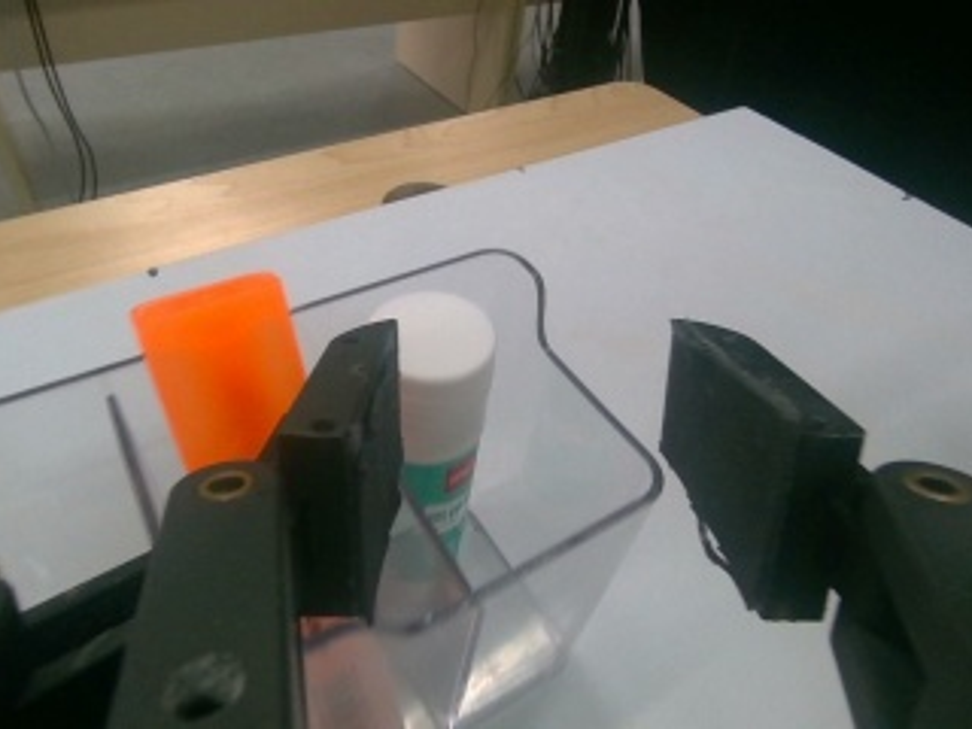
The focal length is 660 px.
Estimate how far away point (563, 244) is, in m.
0.337
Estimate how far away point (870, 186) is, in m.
0.409
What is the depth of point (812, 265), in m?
0.344
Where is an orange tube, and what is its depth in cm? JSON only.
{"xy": [214, 329], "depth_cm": 10.6}
